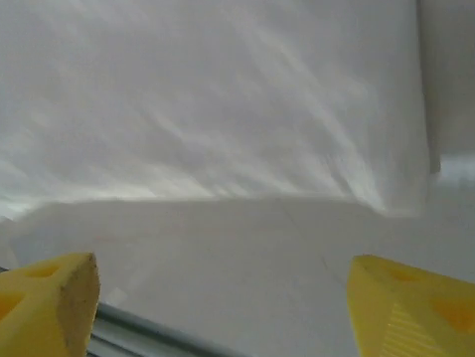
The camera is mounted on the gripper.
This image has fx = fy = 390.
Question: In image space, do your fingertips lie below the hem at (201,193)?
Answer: Yep.

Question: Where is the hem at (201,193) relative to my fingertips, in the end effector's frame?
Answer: Left: 1.1 centimeters, down: 4.5 centimeters, forward: 9.5 centimeters.

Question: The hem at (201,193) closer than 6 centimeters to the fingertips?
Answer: Nope.

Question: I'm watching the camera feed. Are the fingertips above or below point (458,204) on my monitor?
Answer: Below.

